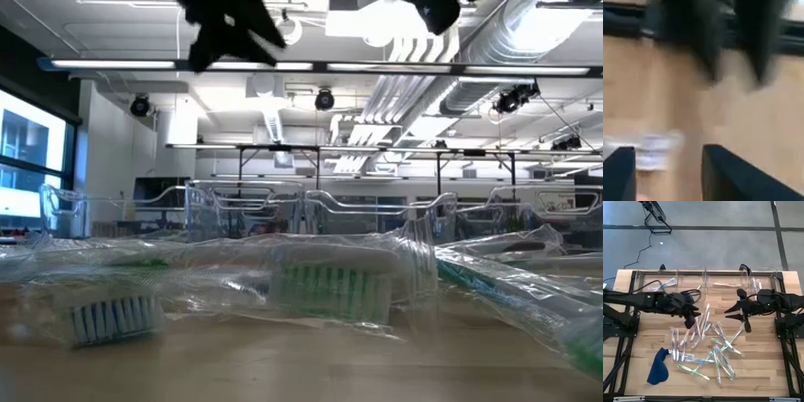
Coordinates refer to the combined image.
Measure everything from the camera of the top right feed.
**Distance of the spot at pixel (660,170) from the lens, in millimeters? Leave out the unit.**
477

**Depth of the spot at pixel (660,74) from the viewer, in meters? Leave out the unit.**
0.612

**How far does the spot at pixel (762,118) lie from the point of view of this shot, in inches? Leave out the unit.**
22.5

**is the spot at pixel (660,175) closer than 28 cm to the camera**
No.

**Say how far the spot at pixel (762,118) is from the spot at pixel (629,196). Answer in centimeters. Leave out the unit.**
49.7

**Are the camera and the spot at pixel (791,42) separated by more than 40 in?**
No.

